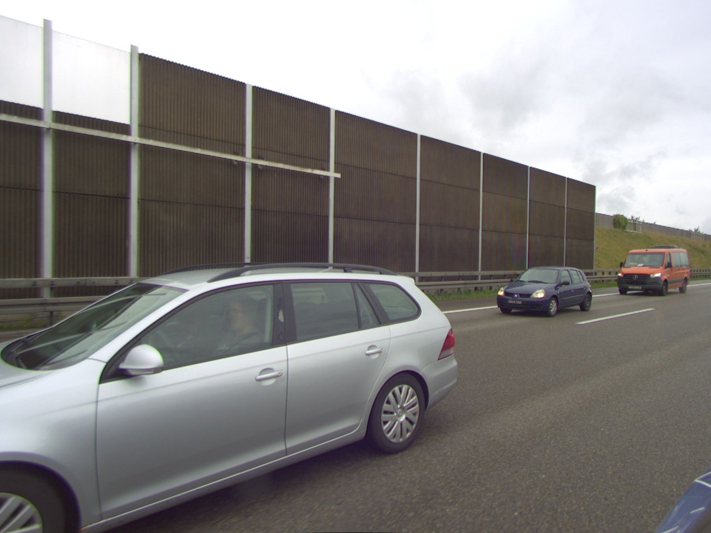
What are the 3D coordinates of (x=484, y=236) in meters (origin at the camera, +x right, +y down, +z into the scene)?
(6.89, -1.54, 23.58)

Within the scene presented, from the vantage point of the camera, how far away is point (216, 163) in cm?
1384

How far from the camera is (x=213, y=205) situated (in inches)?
543

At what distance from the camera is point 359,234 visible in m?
17.7

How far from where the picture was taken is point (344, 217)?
17.3 meters

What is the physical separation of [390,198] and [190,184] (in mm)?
8571

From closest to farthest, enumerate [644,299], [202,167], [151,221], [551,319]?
1. [551,319]
2. [151,221]
3. [202,167]
4. [644,299]

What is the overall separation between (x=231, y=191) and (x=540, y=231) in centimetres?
2032

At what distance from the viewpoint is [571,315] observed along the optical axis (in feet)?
41.0

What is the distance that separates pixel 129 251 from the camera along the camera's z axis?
12295mm

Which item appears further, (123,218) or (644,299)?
(644,299)

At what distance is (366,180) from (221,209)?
20.9 ft

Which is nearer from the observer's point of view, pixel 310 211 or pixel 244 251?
pixel 244 251

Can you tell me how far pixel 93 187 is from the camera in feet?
38.5

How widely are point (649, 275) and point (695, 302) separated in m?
5.05

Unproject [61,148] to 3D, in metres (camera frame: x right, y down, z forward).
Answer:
(-7.51, -2.91, 11.20)

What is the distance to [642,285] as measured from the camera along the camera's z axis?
21.6 m

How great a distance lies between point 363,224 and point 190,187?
7061 millimetres

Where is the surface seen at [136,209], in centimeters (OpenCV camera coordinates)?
(-621, -155, 1247)

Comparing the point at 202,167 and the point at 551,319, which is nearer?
the point at 551,319

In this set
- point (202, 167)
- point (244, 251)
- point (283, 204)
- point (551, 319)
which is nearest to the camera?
point (551, 319)

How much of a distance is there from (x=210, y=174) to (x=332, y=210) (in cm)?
488

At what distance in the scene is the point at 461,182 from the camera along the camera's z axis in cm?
2204
